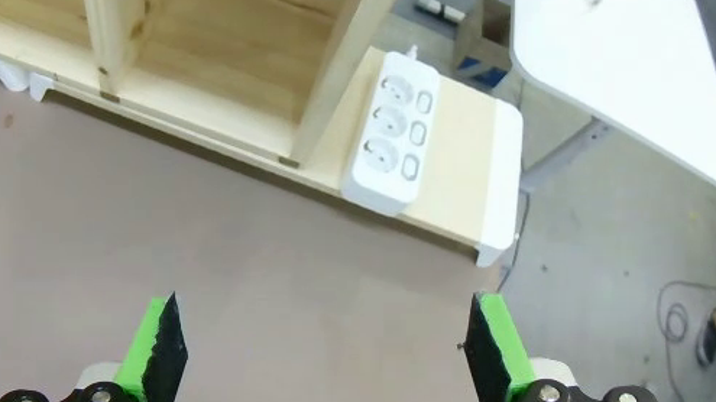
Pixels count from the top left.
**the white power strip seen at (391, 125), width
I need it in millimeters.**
roughly 67 millimeters

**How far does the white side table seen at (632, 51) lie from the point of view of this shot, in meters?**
roughly 0.877 meters

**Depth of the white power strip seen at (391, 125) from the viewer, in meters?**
roughly 0.521 meters

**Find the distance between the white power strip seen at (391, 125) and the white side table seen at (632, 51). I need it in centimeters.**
roughly 67.6 centimeters

